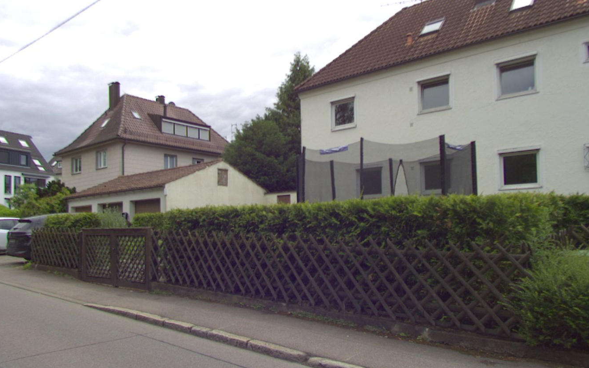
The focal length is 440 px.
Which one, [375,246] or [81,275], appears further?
[81,275]

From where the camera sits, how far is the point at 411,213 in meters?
6.04

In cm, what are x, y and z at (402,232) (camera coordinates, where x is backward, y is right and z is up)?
(-602, 143, -64)

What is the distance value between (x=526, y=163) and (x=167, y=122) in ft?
78.9

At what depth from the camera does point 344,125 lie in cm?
1822

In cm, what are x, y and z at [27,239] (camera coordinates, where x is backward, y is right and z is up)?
(-1370, -871, -176)

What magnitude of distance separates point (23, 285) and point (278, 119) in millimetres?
18808

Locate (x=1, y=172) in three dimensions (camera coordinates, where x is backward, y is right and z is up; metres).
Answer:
(-53.13, -36.84, 1.51)

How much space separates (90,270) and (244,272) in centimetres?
566

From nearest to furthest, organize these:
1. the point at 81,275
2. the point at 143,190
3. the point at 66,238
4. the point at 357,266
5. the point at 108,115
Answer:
the point at 357,266
the point at 81,275
the point at 66,238
the point at 143,190
the point at 108,115

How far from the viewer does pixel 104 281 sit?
1026 centimetres

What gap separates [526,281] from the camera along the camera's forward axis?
4.96m

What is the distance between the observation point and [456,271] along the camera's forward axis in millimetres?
5241

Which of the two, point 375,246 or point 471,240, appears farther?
point 375,246

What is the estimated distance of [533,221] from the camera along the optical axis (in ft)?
18.2

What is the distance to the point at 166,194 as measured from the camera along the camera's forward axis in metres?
17.3

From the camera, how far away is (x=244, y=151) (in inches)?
919

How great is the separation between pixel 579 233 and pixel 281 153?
58.3 ft

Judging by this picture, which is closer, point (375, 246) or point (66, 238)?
point (375, 246)

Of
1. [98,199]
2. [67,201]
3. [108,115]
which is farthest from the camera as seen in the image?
[108,115]

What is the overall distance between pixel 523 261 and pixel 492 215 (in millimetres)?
724

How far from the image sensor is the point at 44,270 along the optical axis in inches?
474

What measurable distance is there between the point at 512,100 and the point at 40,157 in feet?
207
